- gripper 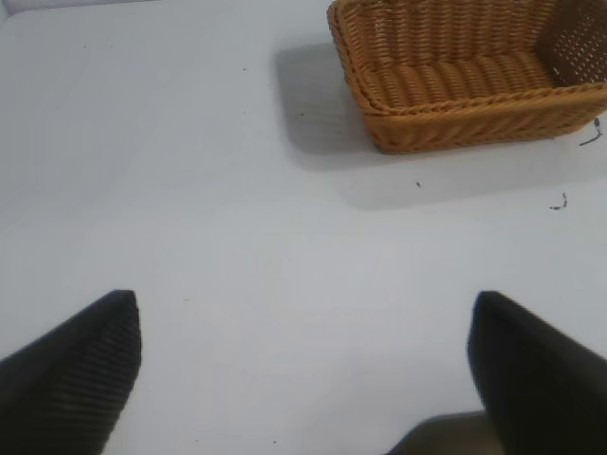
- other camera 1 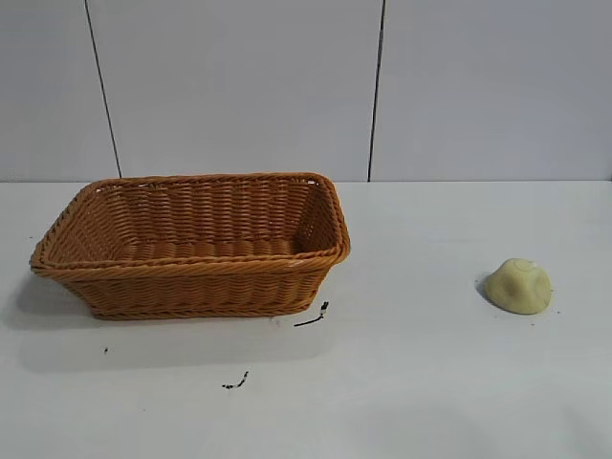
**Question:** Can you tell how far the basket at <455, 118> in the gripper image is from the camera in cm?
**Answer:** 38.0

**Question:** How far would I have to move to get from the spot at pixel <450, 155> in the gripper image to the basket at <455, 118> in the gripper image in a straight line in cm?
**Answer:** 7.0

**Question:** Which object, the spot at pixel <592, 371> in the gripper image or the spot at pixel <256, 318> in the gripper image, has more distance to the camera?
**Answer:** spot at pixel <256, 318> in the gripper image

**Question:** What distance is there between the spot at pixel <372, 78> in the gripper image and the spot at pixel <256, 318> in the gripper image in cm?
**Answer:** 28.1

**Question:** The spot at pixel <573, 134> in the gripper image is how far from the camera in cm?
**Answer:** 46.1

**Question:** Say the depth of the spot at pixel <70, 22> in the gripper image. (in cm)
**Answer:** 58.0

